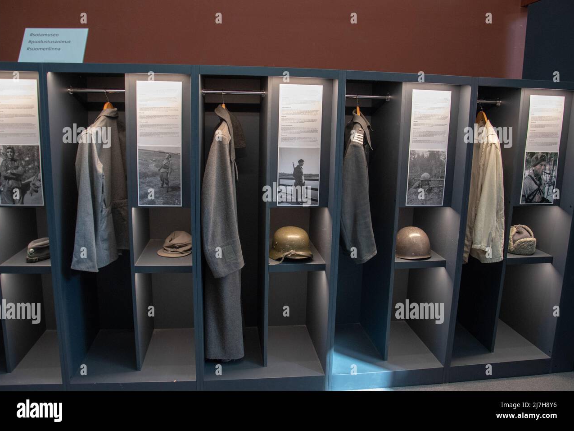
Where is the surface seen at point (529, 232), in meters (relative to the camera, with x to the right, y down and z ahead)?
(2.01, 0.14, 3.40)

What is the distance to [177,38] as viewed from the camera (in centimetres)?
344

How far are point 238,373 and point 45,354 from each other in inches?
61.2

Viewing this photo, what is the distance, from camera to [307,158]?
2.92 meters

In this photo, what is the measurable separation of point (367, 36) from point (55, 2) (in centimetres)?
261

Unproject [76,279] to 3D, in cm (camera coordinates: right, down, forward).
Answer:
(-158, 48, 307)

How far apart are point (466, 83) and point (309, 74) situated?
44.9 inches

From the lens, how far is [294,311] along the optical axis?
12.5 feet

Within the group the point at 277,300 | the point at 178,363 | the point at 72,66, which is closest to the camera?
the point at 72,66

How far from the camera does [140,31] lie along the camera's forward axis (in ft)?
11.2

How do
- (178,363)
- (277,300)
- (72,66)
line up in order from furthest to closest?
(277,300) > (178,363) > (72,66)

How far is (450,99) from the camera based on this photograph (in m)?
3.00

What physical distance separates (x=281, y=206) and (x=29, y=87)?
6.08 ft

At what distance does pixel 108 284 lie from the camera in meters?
3.57

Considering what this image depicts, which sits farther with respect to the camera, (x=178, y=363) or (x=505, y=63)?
(x=505, y=63)

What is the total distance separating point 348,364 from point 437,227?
4.30 feet

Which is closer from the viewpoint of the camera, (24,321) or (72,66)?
(72,66)

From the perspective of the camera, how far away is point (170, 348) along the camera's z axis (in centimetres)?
337

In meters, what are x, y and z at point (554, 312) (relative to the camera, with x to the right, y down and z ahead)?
(2.18, 0.79, 3.34)

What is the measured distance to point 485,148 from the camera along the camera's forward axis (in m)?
3.10

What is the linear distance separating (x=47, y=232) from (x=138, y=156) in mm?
1363

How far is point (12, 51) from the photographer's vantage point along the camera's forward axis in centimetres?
336

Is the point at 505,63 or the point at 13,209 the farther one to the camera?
the point at 505,63
